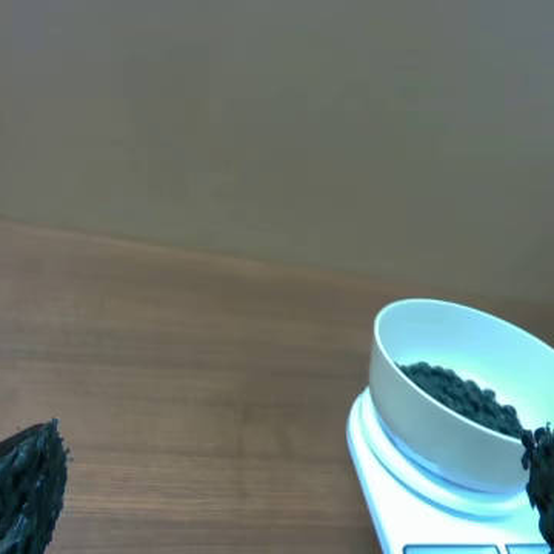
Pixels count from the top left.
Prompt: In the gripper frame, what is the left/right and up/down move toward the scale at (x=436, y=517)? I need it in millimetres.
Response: Shift 82 millimetres to the right and 207 millimetres down.

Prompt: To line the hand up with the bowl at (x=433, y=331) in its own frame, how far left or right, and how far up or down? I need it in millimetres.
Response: To line the gripper up with the bowl at (x=433, y=331) in its own frame, it should move 105 millimetres to the right and 157 millimetres down.

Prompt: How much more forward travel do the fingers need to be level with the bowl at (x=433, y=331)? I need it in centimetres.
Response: The bowl at (x=433, y=331): 29.4 centimetres.

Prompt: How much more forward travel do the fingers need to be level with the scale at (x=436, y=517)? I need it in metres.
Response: Looks like 0.149 metres.

